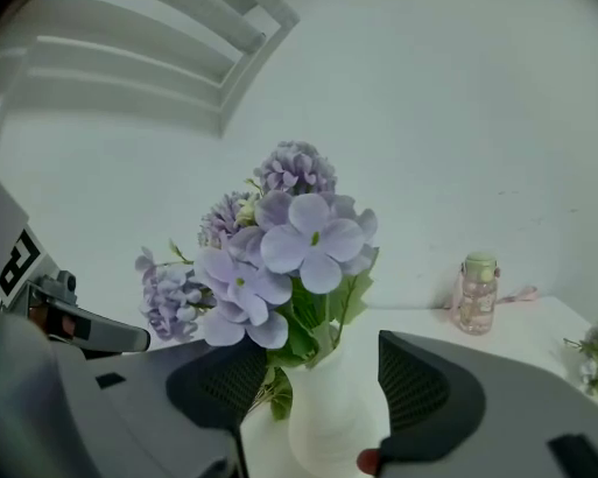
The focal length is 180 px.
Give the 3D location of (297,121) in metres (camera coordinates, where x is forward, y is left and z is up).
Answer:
(0.573, 0.013, 0.419)

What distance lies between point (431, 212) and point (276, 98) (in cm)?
69.8

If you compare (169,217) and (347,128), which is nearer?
(347,128)

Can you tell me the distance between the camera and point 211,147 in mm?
772

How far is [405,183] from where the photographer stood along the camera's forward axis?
42.3cm

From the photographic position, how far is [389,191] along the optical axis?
1.472 feet

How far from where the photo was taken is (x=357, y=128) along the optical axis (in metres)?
0.469

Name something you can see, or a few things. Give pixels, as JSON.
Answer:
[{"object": "purple flowers", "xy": [296, 244]}, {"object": "vase", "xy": [326, 430]}]

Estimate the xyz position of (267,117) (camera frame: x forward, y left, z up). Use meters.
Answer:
(0.641, 0.137, 0.490)

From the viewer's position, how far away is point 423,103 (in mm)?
353

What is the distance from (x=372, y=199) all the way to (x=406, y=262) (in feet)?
0.687

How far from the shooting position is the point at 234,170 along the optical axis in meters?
0.771

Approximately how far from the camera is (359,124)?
46.3 centimetres

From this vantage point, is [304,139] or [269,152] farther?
[269,152]

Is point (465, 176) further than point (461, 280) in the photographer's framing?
Yes

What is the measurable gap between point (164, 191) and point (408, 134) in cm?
83.9

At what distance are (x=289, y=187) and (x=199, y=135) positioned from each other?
90.5cm

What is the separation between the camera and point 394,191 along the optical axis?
442 mm
